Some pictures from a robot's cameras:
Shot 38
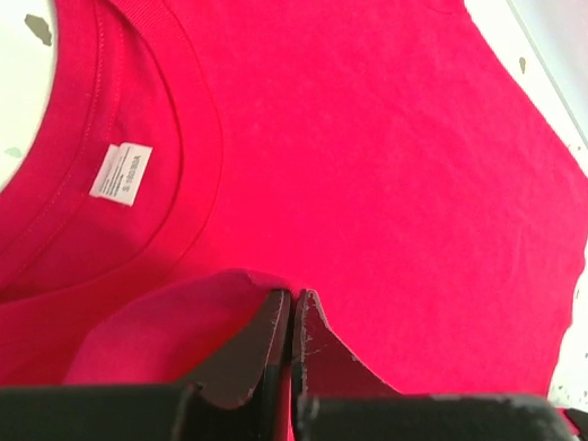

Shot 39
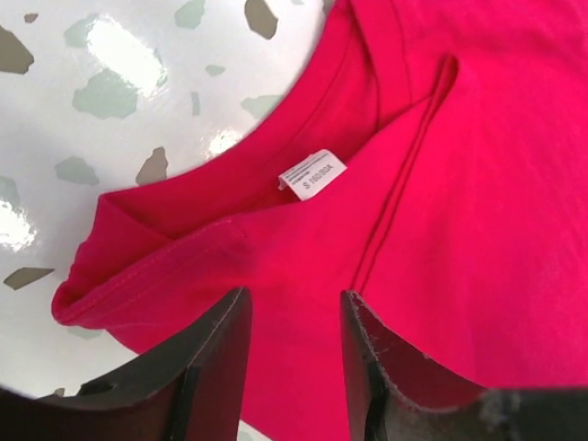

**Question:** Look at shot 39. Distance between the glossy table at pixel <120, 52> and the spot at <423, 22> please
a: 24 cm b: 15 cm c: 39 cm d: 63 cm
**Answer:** b

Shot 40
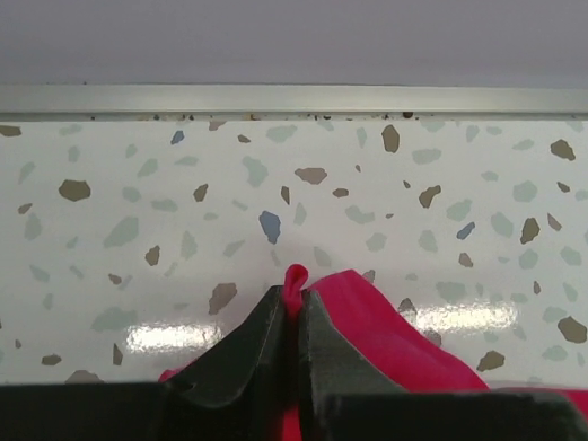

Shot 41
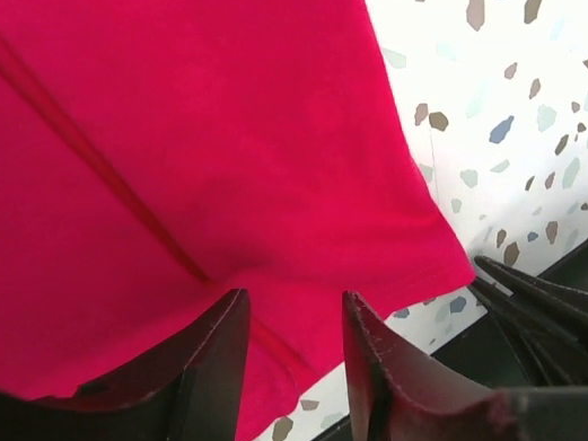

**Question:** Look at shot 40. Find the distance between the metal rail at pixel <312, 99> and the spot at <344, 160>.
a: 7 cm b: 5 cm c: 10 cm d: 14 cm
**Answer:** b

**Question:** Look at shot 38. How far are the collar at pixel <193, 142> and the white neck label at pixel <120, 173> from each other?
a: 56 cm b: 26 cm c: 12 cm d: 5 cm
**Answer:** d

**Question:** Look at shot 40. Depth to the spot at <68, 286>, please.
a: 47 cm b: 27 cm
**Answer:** b

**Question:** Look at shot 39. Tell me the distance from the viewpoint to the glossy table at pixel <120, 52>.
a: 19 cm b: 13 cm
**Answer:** a

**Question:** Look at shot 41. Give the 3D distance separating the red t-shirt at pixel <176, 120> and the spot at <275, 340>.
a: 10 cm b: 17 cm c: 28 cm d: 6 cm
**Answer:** a

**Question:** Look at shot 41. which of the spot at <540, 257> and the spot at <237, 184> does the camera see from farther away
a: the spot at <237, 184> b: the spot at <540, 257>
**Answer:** b

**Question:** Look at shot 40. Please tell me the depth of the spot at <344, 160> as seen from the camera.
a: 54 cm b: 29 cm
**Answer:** b

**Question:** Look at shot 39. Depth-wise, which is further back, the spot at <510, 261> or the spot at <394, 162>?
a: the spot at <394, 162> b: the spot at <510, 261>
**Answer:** b

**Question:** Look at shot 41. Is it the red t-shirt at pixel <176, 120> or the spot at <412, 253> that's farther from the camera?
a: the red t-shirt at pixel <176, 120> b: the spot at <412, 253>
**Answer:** b

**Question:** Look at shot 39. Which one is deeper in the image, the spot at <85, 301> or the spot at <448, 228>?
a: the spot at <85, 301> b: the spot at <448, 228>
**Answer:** b

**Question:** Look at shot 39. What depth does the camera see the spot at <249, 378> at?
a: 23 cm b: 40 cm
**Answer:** a

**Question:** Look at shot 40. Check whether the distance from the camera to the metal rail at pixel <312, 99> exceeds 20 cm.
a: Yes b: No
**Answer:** a

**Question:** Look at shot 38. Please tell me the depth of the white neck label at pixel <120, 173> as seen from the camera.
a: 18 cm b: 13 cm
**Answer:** a

